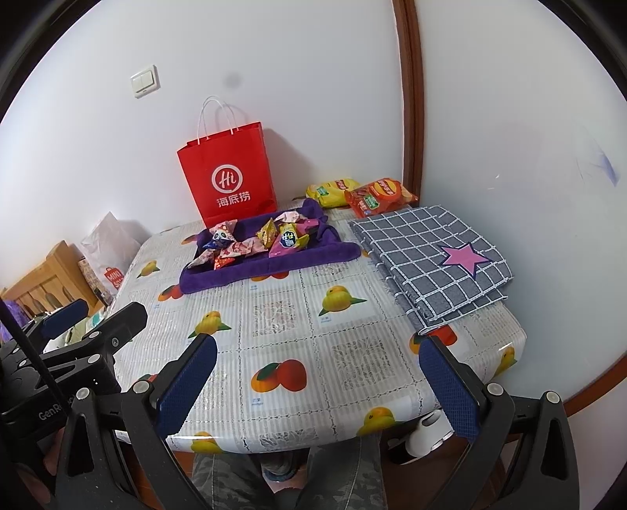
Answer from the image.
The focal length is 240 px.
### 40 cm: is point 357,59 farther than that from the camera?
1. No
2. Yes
2. Yes

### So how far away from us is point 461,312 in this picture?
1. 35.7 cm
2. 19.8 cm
1. 35.7 cm

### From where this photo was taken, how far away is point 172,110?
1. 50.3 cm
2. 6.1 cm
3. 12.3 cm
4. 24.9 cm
1. 50.3 cm

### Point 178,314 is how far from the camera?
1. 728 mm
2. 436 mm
2. 436 mm

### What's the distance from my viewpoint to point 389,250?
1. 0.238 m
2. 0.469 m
2. 0.469 m

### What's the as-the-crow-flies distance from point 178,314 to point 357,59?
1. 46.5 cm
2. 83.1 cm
2. 83.1 cm

